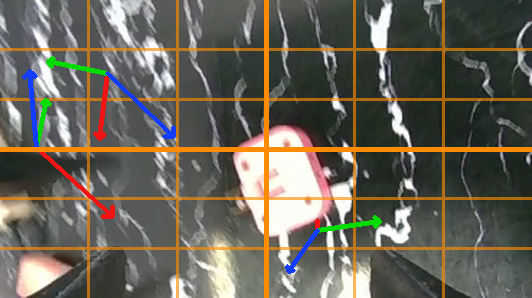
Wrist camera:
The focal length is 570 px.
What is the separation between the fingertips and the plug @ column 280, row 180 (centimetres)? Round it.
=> 24 centimeters.
